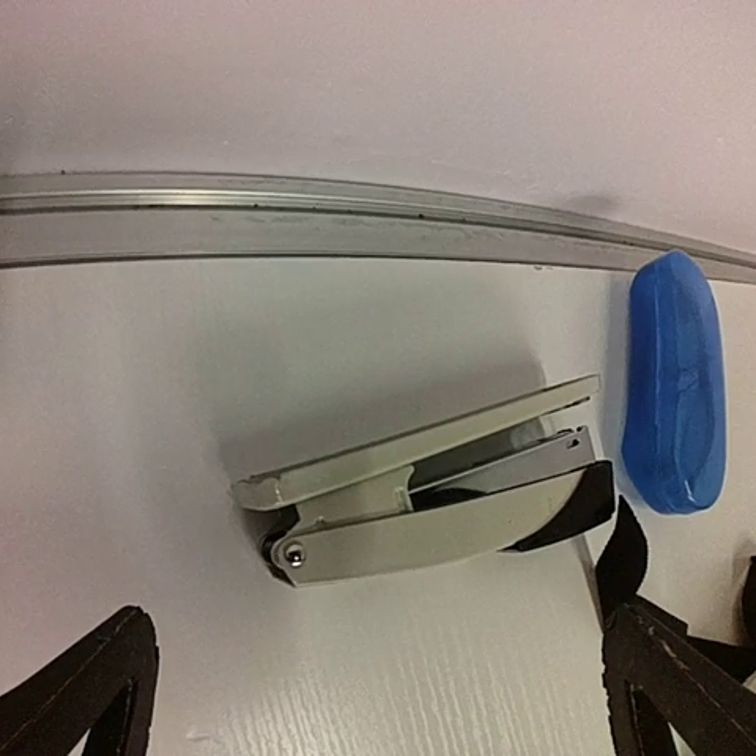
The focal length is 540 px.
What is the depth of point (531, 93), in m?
0.21
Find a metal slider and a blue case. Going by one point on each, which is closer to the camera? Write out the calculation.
Metal slider: at (489, 479), depth: about 17.8 cm
Blue case: at (674, 429), depth: about 23.1 cm
Comparison: 17.8 < 23.1
Answer: metal slider
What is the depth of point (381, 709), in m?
0.16
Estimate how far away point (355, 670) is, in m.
0.16
